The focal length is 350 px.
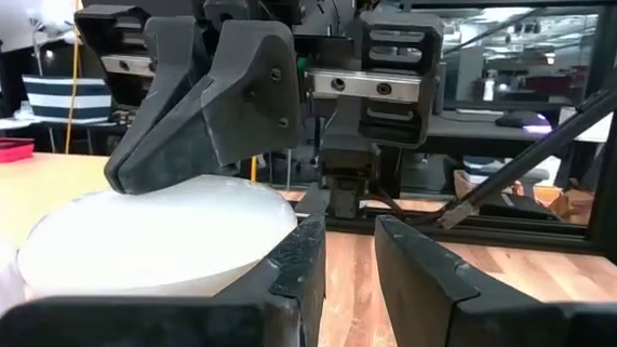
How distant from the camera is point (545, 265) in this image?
1.490 ft

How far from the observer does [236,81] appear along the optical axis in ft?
0.45

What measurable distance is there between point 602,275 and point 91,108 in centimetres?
232.9

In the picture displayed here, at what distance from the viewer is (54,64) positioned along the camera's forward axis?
3.17 m

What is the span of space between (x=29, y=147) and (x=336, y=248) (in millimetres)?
1065

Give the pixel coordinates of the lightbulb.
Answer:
(145, 242)

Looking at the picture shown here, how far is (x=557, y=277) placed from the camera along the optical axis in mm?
425

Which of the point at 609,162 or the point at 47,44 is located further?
the point at 47,44

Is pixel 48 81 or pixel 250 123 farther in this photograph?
pixel 48 81

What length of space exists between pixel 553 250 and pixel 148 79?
1.813ft

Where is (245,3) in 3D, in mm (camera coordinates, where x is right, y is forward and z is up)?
(-27, 147, 72)

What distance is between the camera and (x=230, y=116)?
14.3 cm

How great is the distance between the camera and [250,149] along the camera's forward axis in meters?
0.15

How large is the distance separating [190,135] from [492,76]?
146.62 inches

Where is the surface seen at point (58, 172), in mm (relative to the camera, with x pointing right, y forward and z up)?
(-636, 884, 3)

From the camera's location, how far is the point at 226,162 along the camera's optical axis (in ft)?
0.49

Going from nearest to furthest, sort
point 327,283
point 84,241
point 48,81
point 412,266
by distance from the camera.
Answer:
1. point 412,266
2. point 84,241
3. point 327,283
4. point 48,81

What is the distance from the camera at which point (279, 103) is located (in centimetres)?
15.1
